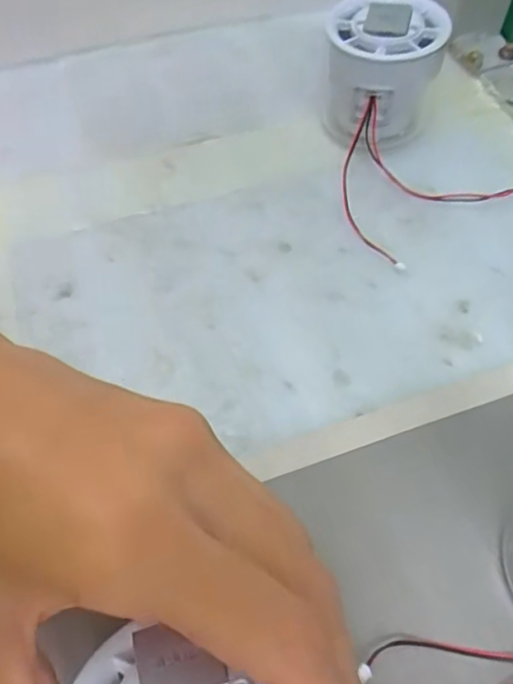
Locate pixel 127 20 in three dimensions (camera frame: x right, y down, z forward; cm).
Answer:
(-7.6, -19.1, 32.2)

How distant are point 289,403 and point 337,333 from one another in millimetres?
39

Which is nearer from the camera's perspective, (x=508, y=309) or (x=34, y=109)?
(x=508, y=309)

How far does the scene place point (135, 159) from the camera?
0.974ft

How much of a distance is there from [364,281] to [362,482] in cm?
9.3

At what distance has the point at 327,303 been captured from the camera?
0.24 meters

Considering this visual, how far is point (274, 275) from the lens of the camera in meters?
0.25

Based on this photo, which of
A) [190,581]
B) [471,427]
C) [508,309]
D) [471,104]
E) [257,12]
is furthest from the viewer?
[257,12]

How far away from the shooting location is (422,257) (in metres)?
0.25

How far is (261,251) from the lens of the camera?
0.26 metres

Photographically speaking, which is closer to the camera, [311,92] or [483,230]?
[483,230]

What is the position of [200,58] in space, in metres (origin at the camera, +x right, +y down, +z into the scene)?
(-0.034, -0.175, 0.335)

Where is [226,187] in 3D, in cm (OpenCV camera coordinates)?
(-1.6, -8.0, 28.0)

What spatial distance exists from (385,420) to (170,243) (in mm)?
133

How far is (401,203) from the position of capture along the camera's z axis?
0.27 metres

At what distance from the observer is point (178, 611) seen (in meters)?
0.10

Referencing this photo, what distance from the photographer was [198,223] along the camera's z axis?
0.27m

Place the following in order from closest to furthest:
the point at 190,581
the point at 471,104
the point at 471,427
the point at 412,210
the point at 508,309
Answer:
1. the point at 190,581
2. the point at 471,427
3. the point at 508,309
4. the point at 412,210
5. the point at 471,104

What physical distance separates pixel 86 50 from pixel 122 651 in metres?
0.34

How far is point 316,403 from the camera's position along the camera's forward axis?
0.22m

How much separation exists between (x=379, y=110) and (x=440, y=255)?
79 millimetres

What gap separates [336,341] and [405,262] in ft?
0.18

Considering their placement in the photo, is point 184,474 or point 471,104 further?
point 471,104
